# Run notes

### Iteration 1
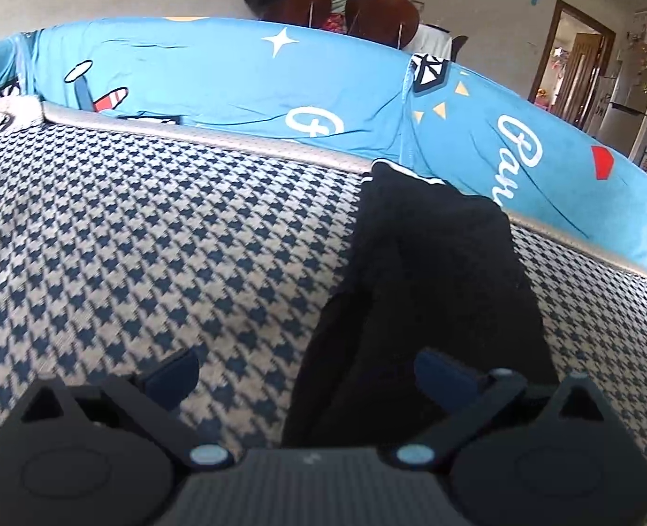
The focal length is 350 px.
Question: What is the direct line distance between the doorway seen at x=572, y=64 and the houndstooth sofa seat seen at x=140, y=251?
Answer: About 207.3 in


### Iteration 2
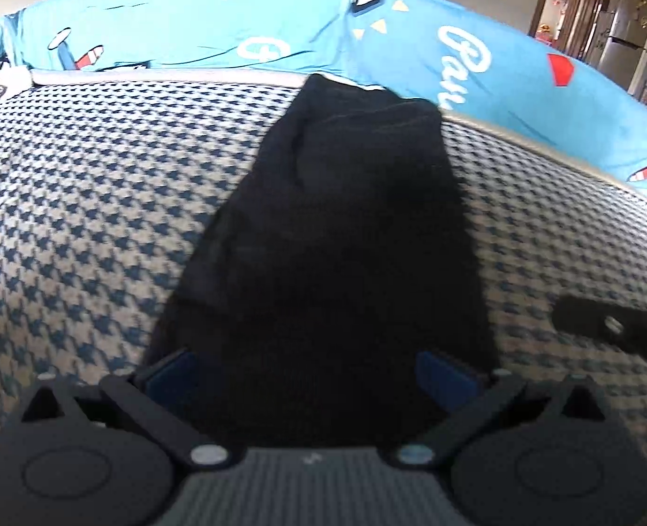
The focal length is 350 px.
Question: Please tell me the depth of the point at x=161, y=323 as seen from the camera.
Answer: About 7.3 in

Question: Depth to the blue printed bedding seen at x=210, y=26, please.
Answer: About 16.8 in

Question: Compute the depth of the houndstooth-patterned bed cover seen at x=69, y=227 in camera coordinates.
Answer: About 9.2 in

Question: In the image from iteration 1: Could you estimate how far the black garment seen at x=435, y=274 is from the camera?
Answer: About 10.7 in

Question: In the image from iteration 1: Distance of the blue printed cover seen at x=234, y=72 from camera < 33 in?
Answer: Yes

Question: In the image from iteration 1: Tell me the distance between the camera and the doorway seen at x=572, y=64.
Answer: About 125.7 in

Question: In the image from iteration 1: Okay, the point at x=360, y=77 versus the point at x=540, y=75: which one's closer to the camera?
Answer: The point at x=360, y=77

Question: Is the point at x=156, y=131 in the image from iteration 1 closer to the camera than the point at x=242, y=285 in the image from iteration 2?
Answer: No

